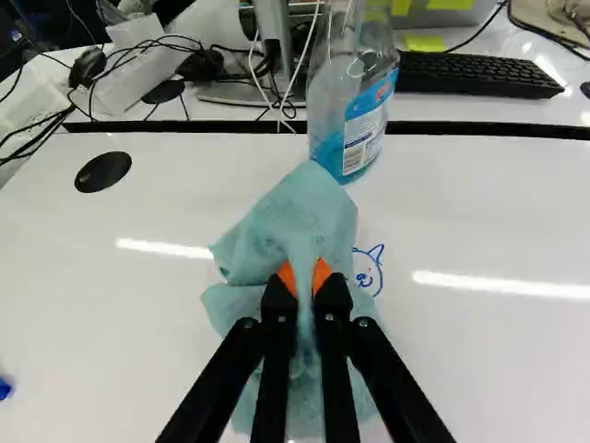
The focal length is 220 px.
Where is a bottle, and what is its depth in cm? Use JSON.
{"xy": [355, 57], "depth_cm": 19.7}
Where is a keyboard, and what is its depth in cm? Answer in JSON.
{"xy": [435, 73], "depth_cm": 35.9}
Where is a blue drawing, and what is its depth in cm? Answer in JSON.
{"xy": [367, 260], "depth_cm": 24.0}
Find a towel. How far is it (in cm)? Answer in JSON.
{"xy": [304, 221], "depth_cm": 15.2}
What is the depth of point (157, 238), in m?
0.272
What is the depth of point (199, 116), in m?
0.391
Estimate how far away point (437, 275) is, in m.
0.226
